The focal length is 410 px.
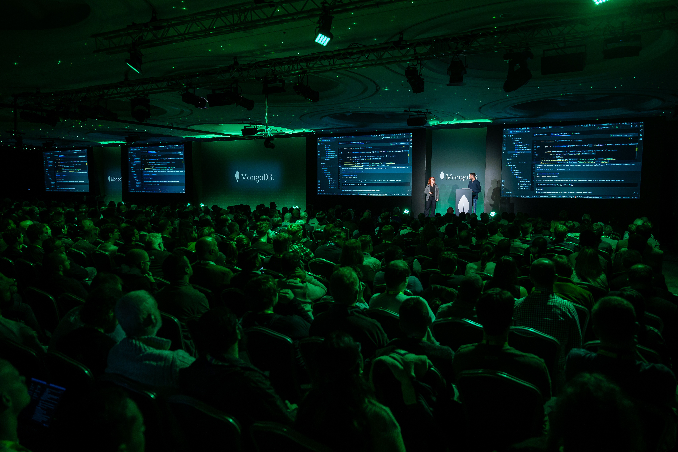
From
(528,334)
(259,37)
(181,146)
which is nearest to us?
(528,334)

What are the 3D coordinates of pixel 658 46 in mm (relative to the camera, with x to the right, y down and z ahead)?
(4744, -2672, 6031)

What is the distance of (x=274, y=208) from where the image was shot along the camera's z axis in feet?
37.4

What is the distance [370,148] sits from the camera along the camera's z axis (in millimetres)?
13914

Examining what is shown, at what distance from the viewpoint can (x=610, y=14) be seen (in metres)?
4.96

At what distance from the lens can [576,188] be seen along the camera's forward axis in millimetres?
11344

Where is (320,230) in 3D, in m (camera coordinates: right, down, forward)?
(-0.37, 0.09, 8.20)

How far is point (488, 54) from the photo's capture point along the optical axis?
7.51 meters

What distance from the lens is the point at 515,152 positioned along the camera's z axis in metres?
12.0

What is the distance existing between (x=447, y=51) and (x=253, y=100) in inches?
243

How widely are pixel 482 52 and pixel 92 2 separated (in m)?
5.74

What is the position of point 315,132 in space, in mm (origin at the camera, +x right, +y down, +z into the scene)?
(-878, -3474, 15078)

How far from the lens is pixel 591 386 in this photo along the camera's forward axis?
44.6 inches

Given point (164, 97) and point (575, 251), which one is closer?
point (575, 251)

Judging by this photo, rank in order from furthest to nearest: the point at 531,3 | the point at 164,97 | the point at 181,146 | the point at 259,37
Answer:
the point at 181,146 → the point at 164,97 → the point at 259,37 → the point at 531,3

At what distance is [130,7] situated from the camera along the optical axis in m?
5.07

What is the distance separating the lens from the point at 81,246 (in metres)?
5.74

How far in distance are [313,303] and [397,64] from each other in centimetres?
479

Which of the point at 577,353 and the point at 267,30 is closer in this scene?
the point at 577,353

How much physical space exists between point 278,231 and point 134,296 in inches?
217

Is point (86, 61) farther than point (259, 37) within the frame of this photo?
Yes

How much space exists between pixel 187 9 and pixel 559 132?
10091 mm

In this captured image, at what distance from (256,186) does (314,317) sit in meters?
14.8
